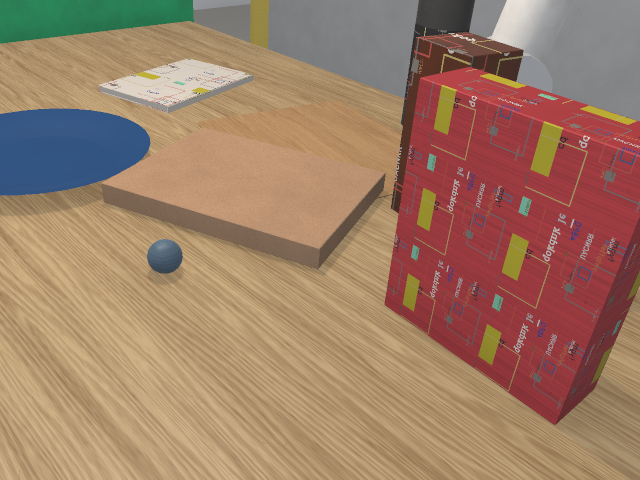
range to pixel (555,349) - 0.40 m
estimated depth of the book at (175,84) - 0.97 m
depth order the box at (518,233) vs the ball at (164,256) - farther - The ball
